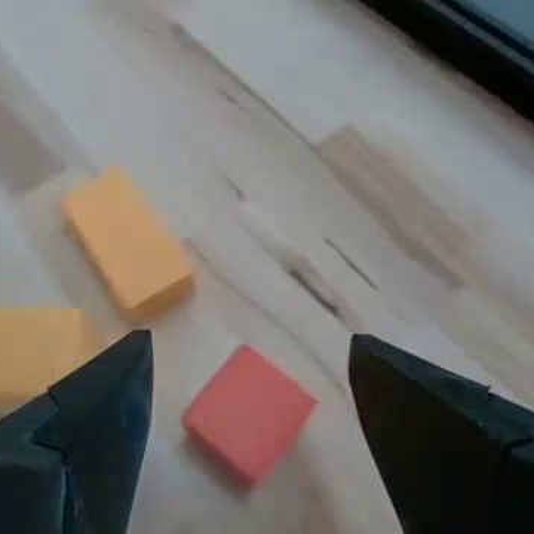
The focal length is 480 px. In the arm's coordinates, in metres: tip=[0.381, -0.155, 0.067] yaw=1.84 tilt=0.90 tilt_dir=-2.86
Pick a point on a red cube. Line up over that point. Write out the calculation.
Red cube: at (251, 407)
Spot straight below the gripper: (246, 414)
Error right in the picture ≈ 0.002 m
Error up in the picture ≈ 0.003 m
Picture right, in the arm's axes = (cos(yaw), sin(yaw)) = (cos(1.84), sin(1.84)) = (-0.266, 0.964)
Picture up, in the arm's axes = (-sin(yaw), cos(yaw)) = (-0.964, -0.266)
Move = error right * picture right + error up * picture up = 0.002 * (-0.266, 0.964) + 0.003 * (-0.964, -0.266) = (-0.003, 0.001) m
New position = tip + move = (0.381, -0.155) + (-0.003, 0.001) = (0.378, -0.154) m
Length of the move = sqrt((-0.003)^2 + 0.001^2) = 0.003 m
Lined up before moving (within 0.02 m)? 0.003 < 0.02, so yes
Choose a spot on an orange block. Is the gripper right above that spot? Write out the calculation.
Orange block: at (132, 246)
Spot straight below the gripper: (246, 414)
Error right in the picture ≈ -0.041 m
Error up in the picture ≈ 0.062 m
Picture right, in the arm's axes = (cos(yaw), sin(yaw)) = (cos(1.84), sin(1.84)) = (-0.266, 0.964)
Picture up, in the arm's axes = (-sin(yaw), cos(yaw)) = (-0.964, -0.266)
Move = error right * picture right + error up * picture up = -0.041 * (-0.266, 0.964) + 0.062 * (-0.964, -0.266) = (-0.049, -0.056) m
New position = tip + move = (0.381, -0.155) + (-0.049, -0.056) = (0.332, -0.211) m
Length of the move = sqrt((-0.049)^2 + (-0.056)^2) = 0.074 m
Lined up (within 0.02 m)? 0.074 >= 0.02, so no
